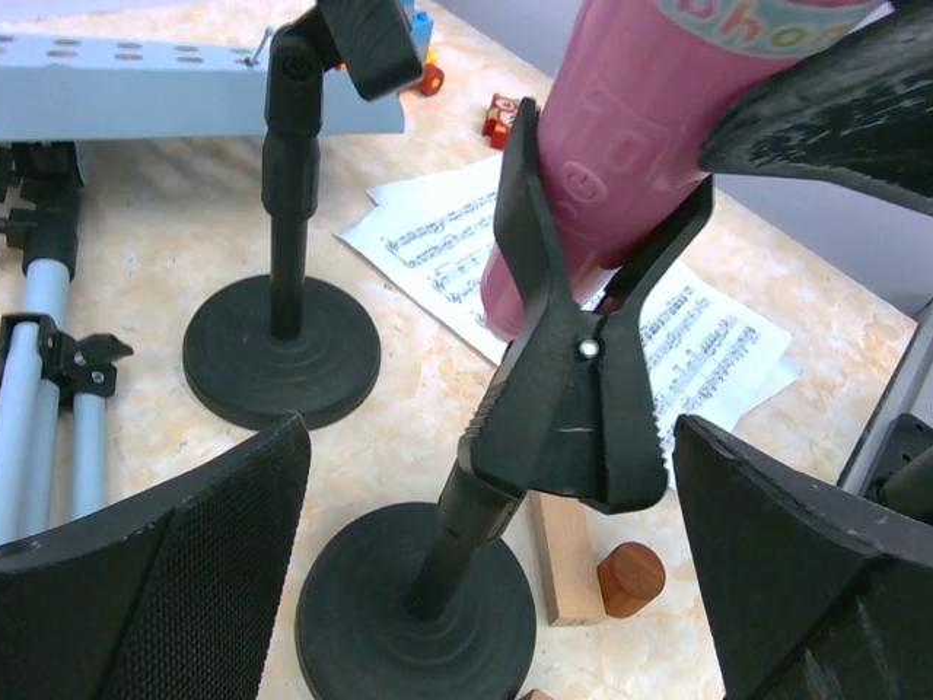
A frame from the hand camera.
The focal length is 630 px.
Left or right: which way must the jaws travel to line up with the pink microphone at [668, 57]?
To line up with the pink microphone at [668, 57], the gripper must shift right.

